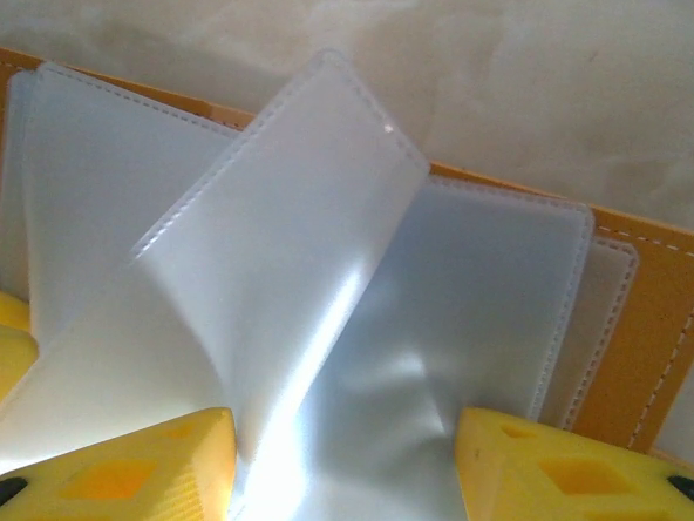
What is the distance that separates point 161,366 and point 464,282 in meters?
0.065

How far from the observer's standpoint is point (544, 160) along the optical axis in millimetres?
87

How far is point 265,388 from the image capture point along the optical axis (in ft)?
0.300

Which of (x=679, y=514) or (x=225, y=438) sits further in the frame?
(x=225, y=438)

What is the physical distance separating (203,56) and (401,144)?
0.164 feet

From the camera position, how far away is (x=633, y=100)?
8.2cm

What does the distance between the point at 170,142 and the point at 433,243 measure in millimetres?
56

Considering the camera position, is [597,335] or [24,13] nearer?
[597,335]

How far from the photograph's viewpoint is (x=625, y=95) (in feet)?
0.269

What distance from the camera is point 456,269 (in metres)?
0.083

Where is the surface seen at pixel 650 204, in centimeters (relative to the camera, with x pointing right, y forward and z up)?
(5.5, 8.3, 1.0)

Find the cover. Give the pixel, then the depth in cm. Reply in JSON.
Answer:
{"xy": [675, 312], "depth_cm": 8.2}

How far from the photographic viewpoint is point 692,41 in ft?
0.257

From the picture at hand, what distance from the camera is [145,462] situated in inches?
2.76

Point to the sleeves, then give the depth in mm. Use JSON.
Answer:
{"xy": [288, 218], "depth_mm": 86}

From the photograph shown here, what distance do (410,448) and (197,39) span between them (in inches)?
3.85

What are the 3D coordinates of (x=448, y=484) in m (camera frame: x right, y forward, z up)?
(0.020, 0.091, -0.044)

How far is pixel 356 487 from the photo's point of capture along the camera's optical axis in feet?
0.312

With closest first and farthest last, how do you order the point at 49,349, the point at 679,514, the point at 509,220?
the point at 679,514
the point at 509,220
the point at 49,349
